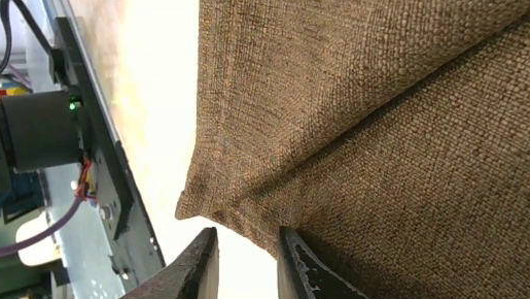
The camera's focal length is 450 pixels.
Prompt: From the jaws, how far left or right is the cloth near column 446, row 123 (cm)? Return JSON. Use signs: + is right.
Response: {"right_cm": 4.3}

Prompt: I'd like the distance from the camera to the cloth near column 446, row 123. Answer in cm. Return JSON.
Response: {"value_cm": 9.3}

